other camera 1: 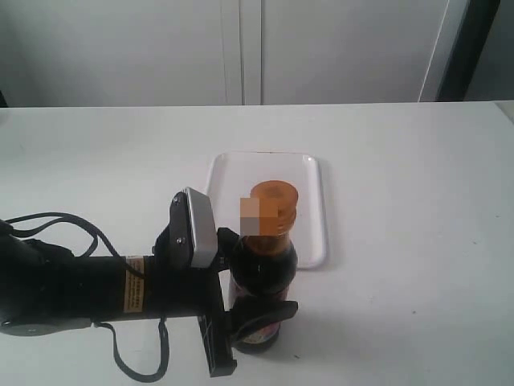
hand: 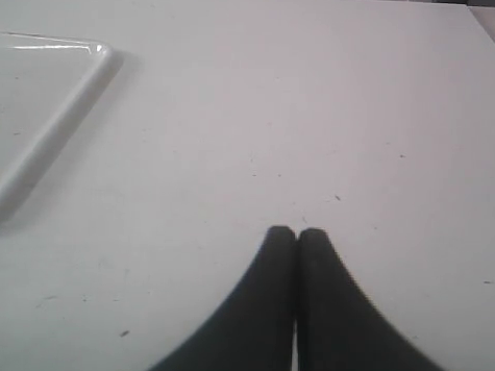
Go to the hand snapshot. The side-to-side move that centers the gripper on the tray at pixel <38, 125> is 8.2 in to the left.
